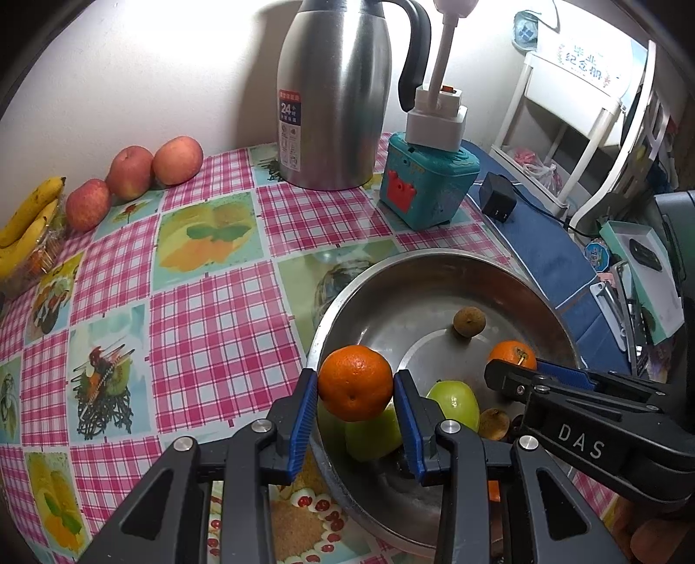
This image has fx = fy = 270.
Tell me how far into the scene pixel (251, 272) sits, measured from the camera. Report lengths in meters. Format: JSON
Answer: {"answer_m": 0.215}
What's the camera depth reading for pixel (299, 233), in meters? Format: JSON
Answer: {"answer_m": 0.243}
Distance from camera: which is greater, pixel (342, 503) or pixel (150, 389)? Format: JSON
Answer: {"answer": "pixel (150, 389)"}
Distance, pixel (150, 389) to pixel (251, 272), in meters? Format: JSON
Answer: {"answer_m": 0.130}
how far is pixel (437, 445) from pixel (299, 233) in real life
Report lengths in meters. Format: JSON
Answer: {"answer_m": 0.218}
